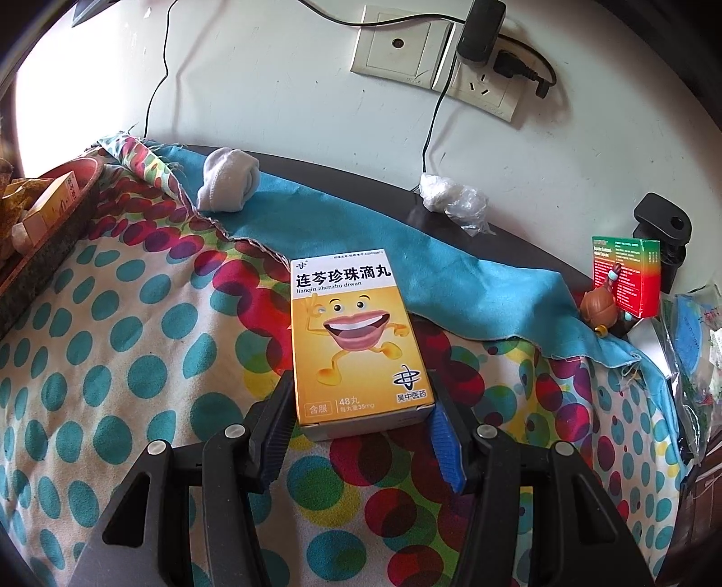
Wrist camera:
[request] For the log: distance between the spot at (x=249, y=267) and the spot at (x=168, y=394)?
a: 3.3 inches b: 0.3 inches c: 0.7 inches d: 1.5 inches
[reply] a
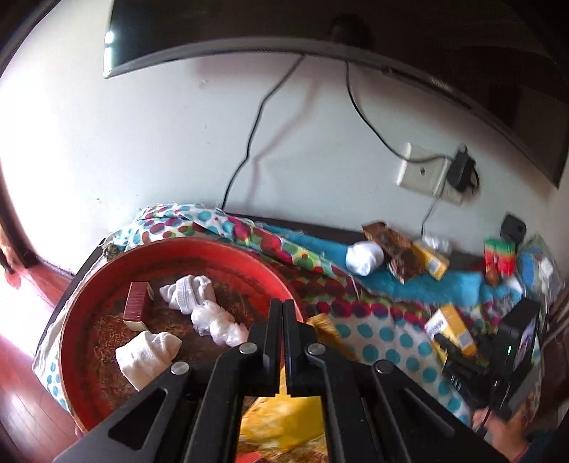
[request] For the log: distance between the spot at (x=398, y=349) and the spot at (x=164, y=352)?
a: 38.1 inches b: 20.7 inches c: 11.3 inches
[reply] c
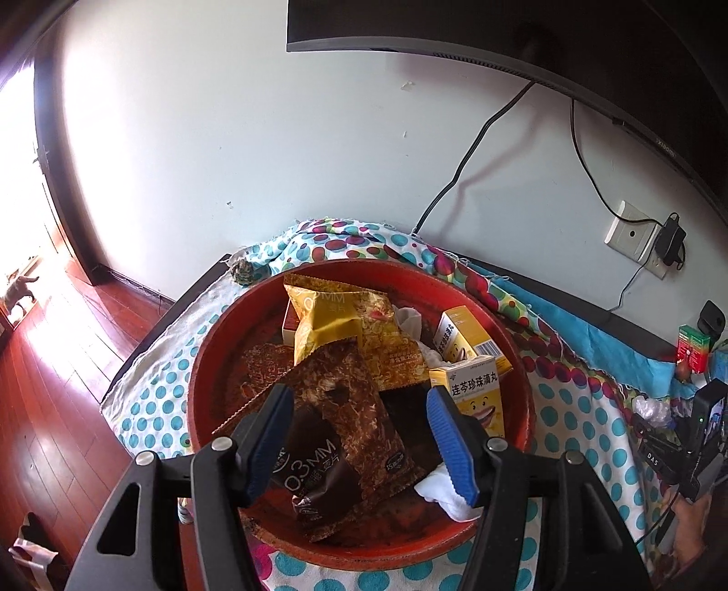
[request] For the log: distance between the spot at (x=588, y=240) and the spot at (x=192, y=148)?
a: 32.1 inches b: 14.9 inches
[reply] a
